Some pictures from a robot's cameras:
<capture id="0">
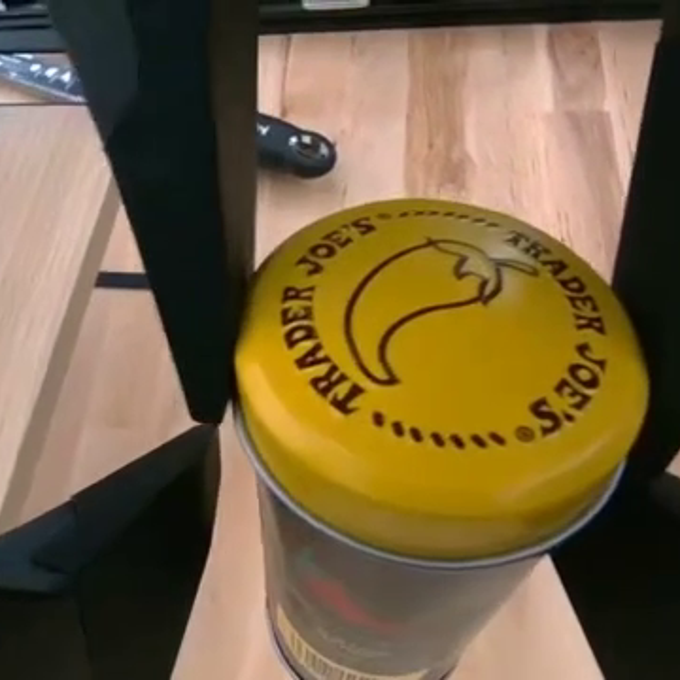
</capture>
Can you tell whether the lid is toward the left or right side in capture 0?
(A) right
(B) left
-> A
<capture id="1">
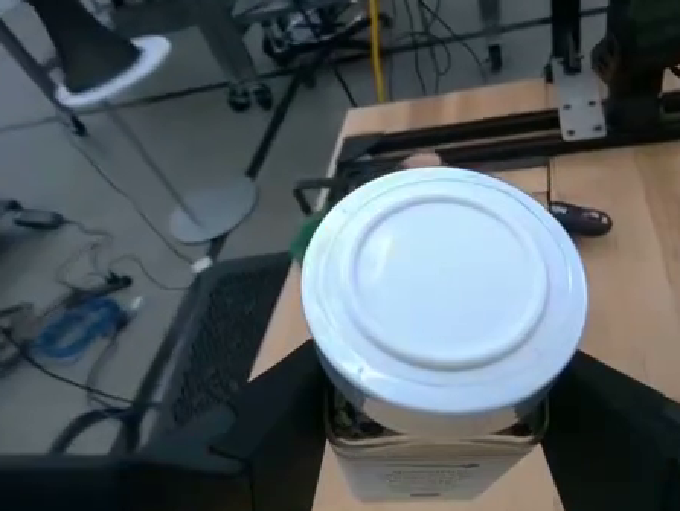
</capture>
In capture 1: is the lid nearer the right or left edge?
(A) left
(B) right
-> B
